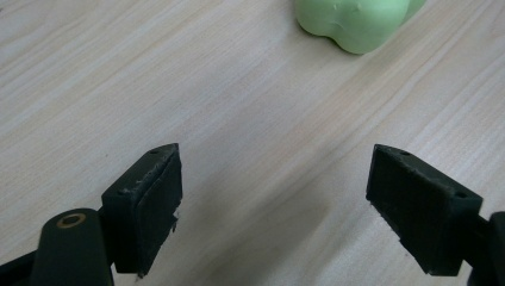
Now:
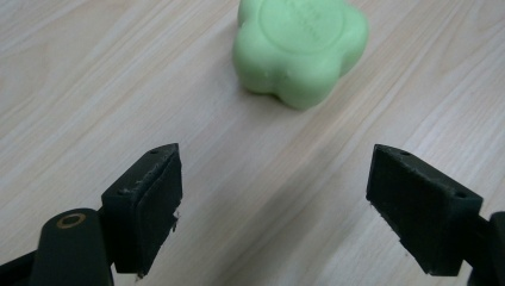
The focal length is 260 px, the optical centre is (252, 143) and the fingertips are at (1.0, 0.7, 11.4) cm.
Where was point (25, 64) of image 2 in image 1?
out of view
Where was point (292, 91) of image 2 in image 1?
[357, 26]
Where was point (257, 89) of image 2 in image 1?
[315, 31]
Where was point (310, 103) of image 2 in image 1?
[370, 44]
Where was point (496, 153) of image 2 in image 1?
out of view
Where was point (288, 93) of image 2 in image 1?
[352, 30]
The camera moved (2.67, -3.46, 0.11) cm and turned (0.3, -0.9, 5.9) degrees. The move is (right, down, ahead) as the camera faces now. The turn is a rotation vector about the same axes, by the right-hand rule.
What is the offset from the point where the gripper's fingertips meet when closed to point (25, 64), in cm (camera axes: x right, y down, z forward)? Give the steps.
Match in image 1: out of view, so can't triangulate
Estimated depth ≈ 15.0 cm
Right of the camera ≈ -13.3 cm
Down from the camera ≈ -4.6 cm
From the fingertips = (right, down, depth) - fingertips = (-13.3, -4.6, 15.0) - (1.0, 0.7, 11.4) = (-14.3, -5.3, 3.6) cm
Between the fingers? no
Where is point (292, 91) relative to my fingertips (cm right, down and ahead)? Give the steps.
Match in image 1: (357, 26)
Lens distortion: small
Without the rotation = (357, 26) rotated by (-0.3, 0.9, -5.9) degrees = (349, 17)
Disparity in y = 17 - 91 = -74 px
Pixels from centre = 17 - 143 = -126 px
Depth = (focal length * move down - pixels from centre * move ahead) / disparity = (260 * (-3.46) - (-126) * 0.11) / (-74) = (-899.6 - (-13.86)) / (-74) = -885.74 / (-74) = 12.0 cm
Right of the camera = (x - centre x) * depth / focal length = (292 - 252) * 12.0 / 260 = 1.8 cm
Down from the camera = (y - centre y) * depth / focal length = (91 - 143) * 12.0 / 260 = -2.4 cm
From the fingertips = (right, down, depth) - fingertips = (1.8, -2.4, 12.0) - (1.0, 0.7, 11.4) = (0.8, -3.1, 0.6) cm
Between the fingers? no
